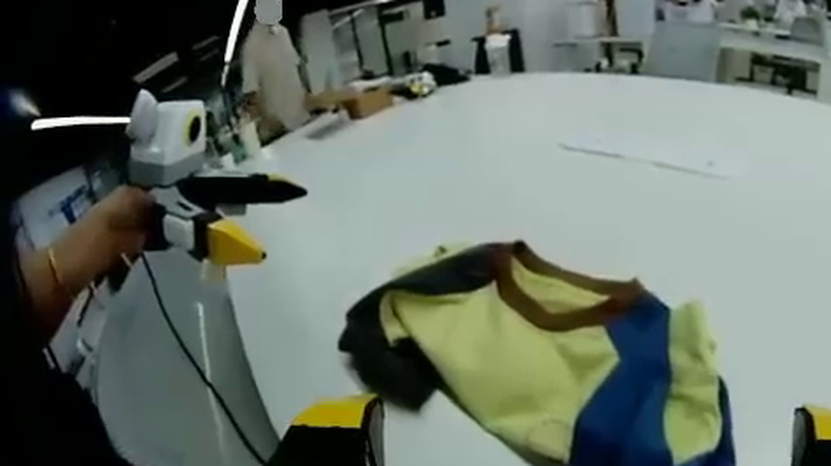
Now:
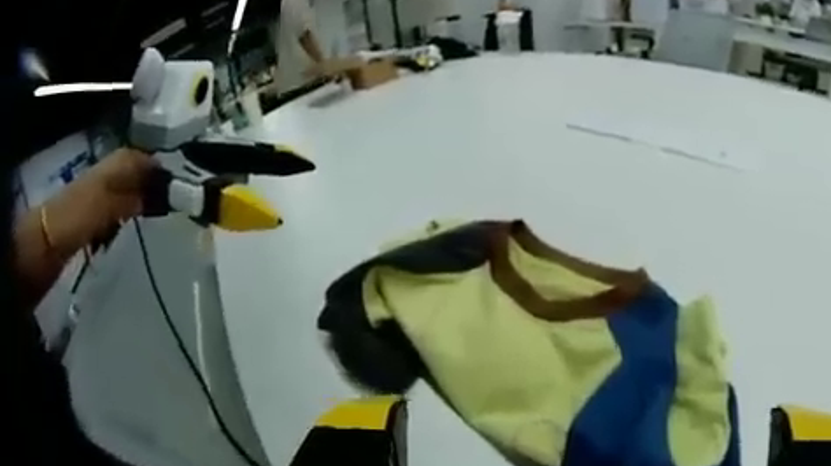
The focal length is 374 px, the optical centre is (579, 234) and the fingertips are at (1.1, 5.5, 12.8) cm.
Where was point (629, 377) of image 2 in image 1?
[627, 376]
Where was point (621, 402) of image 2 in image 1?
[620, 399]
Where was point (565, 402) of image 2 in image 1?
[570, 402]
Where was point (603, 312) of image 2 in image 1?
[602, 320]
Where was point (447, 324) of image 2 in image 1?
[460, 340]
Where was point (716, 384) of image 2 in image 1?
[706, 378]
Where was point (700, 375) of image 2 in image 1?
[692, 371]
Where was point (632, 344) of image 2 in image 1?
[628, 347]
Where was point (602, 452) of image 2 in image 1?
[604, 444]
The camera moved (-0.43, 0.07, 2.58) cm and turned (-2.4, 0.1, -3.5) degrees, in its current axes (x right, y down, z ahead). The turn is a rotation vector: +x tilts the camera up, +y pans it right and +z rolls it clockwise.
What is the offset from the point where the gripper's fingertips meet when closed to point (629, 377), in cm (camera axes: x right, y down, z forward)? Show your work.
In image 1: (627, 376)
Lens distortion: small
With the camera's turn undone = (627, 376) rotated by (2.4, -0.1, 3.5) degrees = (617, 361)
Parallax in y = 361 - 377 = -16 px
Pixels from centre = 361 - 234 = 127 px
Depth = (focal length * move down - pixels from centre * move ahead) / parallax = (374 * 0.07 - 127 * 2.58) / (-16) = (26.18 - 327.66) / (-16) = -301.48 / (-16) = 18.8 cm
Right of the camera: about 2.7 cm
Down from the camera: about 7.7 cm
Offset = (right, down, depth) - fingertips = (2.7, 7.7, 18.8) - (1.1, 5.5, 12.8) = (1.6, 2.2, 6.0) cm
Would the fingertips close on that exact spot? no
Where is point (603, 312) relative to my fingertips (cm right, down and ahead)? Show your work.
In image 1: (602, 320)
Lens distortion: small
With the camera's turn undone = (602, 320) rotated by (2.4, -0.1, 3.5) degrees = (596, 305)
Parallax in x = 596 - 603 = -7 px, too small to triangulate
Depth by eye: about 25.3 cm
Right of the camera = (x - centre x) * depth / focal length = (603 - 579) * 25.3 / 374 = 1.6 cm
Down from the camera = (y - centre y) * depth / focal length = (312 - 234) * 25.3 / 374 = 5.3 cm
Offset = (right, down, depth) - fingertips = (1.6, 5.3, 25.3) - (1.1, 5.5, 12.8) = (0.5, -0.2, 12.5) cm
Would the fingertips close on that exact spot? no
